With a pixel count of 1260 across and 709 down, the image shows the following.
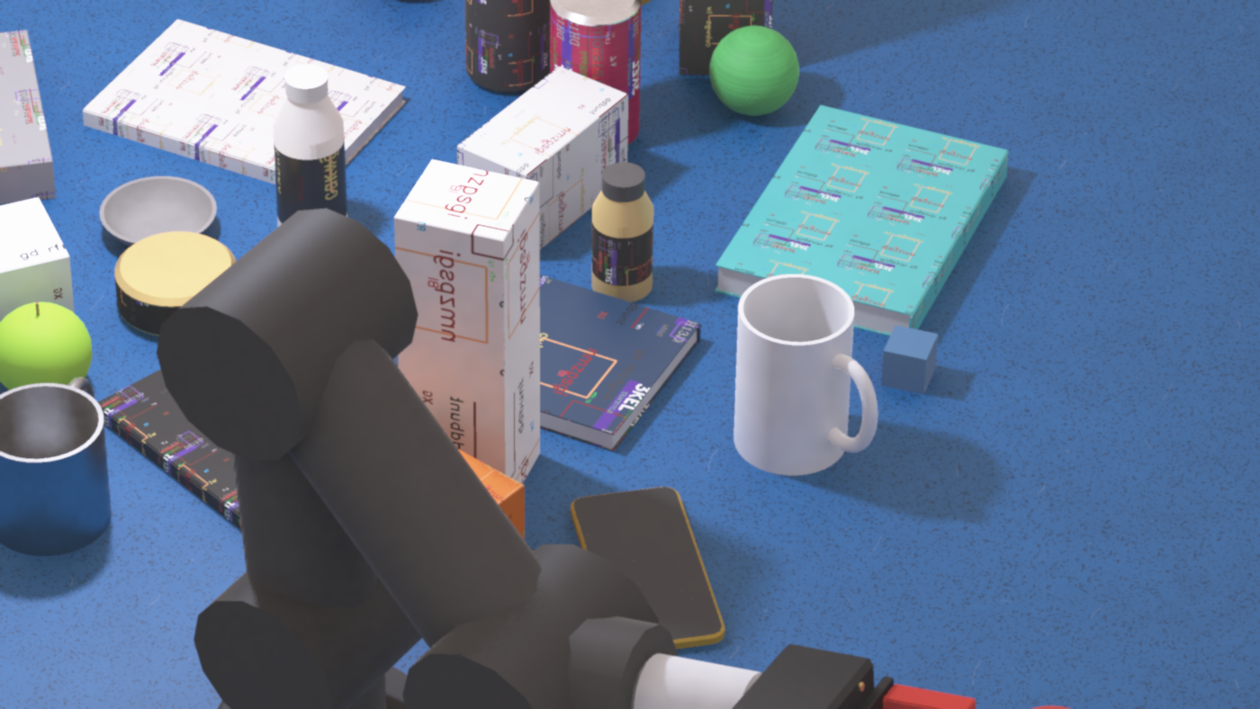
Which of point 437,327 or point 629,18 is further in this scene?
point 629,18

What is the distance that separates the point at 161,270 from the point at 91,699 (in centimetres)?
40.0

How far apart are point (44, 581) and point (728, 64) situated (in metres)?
0.692

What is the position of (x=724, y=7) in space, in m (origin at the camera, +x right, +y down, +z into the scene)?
(0.071, -0.259, 3.109)

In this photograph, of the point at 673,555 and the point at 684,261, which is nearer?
the point at 673,555

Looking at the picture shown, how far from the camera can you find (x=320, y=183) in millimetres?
2935

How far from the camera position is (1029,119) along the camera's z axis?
3108mm

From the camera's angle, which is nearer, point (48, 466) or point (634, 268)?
point (48, 466)

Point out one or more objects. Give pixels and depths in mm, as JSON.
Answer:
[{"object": "book", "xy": [868, 215], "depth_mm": 2970}, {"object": "cube", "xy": [909, 359], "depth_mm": 2834}]

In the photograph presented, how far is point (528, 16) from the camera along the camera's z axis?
3081 millimetres

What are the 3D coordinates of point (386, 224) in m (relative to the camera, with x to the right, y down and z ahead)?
(-0.175, -0.094, 2.994)

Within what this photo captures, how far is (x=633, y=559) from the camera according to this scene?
2.697 meters

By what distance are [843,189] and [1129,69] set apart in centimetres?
29.7

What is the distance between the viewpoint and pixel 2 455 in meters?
2.660

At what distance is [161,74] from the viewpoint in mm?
3116

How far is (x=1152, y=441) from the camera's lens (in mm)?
2812

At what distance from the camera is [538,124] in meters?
2.963

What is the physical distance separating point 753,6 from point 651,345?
1.189 ft
